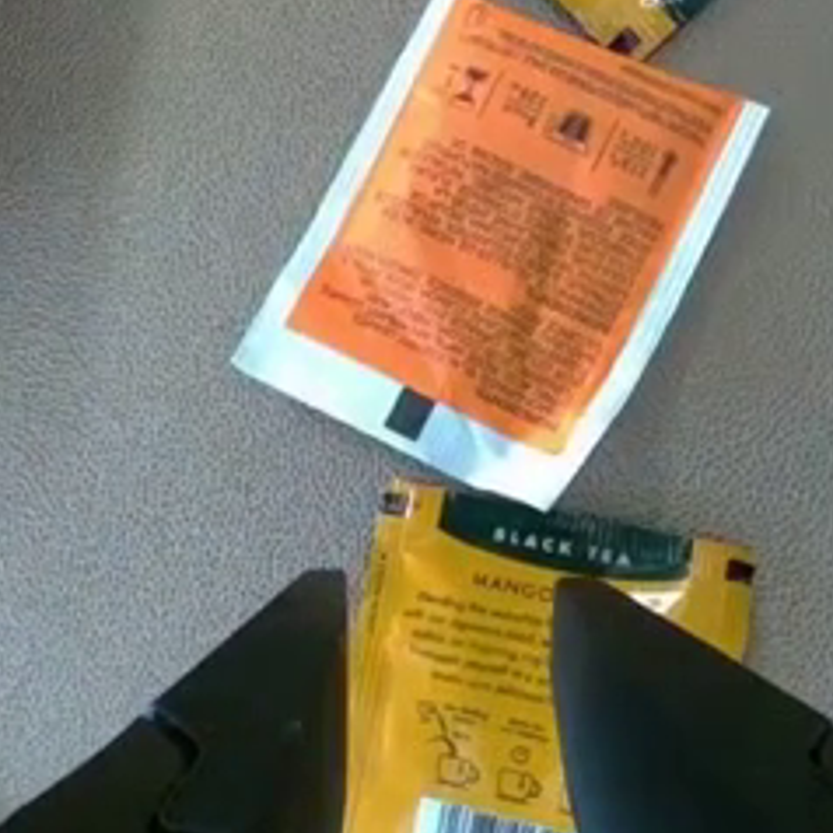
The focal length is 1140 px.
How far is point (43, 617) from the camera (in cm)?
22.0
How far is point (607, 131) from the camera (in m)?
0.205
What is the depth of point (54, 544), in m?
0.221
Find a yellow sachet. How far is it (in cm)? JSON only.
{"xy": [505, 761], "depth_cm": 19.9}
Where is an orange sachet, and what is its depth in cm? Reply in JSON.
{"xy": [516, 232], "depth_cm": 20.7}
